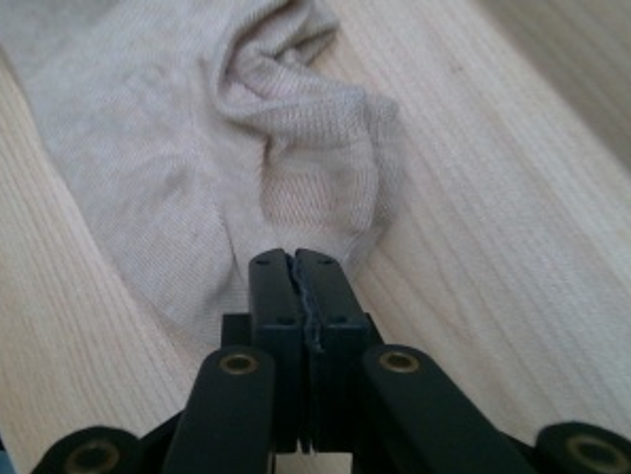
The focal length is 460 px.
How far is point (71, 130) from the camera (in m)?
0.139
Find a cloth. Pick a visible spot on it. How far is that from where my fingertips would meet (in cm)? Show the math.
Where the fingertips would meet: at (286, 281), depth ≈ 11.2 cm
Cloth: at (226, 158), depth ≈ 13.0 cm
Forward = object depth - fingertip depth = 13.0 - 11.2 = 1.8 cm
Right of the fingertips ≈ -1.5 cm
Down from the fingertips ≈ -3.4 cm
Straight-line distance = sqrt(forward^2 + right^2 + down^2) = sqrt(1.8^2 + (-1.5)^2 + (-3.4)^2) = 4.1 cm
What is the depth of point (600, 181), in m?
0.115
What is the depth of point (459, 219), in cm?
11.8
